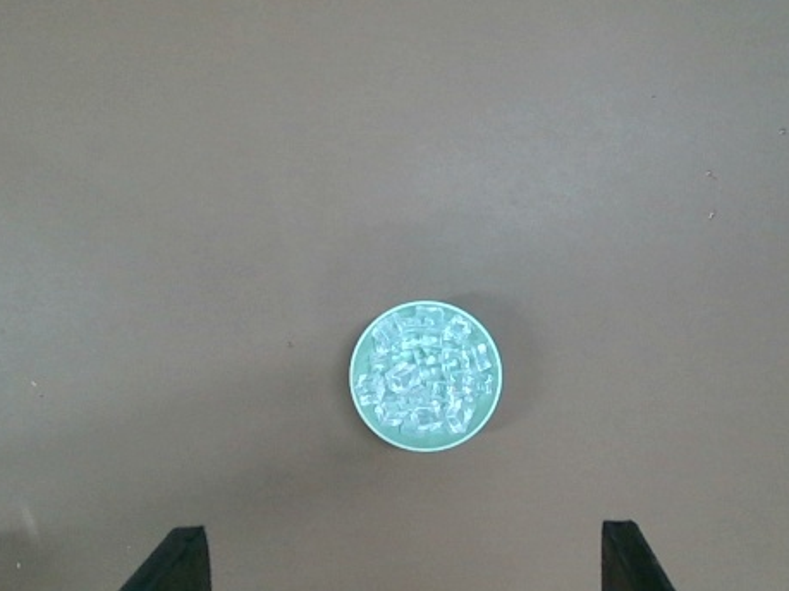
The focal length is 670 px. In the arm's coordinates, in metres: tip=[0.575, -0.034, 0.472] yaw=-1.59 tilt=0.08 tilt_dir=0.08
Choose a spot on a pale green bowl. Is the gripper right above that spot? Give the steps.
Pale green bowl: at (430, 444)
Spot straight below the gripper: (438, 342)
Gap right in the image ≈ -0.009 m
Gap up in the image ≈ -0.091 m
Image right, in the arm's axes = (cos(yaw), sin(yaw)) = (cos(-1.59), sin(-1.59)) = (-0.019, -1.000)
Image up, in the arm's axes = (-sin(yaw), cos(yaw)) = (1.000, -0.019)
Move = gap right · image right + gap up · image up = -0.009 · (-0.019, -1.000) + (-0.091) · (1.000, -0.019) = (-0.091, 0.011) m
Target = tip + move = (0.575, -0.034) + (-0.091, 0.011) = (0.484, -0.023) m
Distance to move = √((-0.091)² + 0.011²) = 0.092 m
Lined up (within 0.02 m)? 0.092 ≥ 0.02, so no
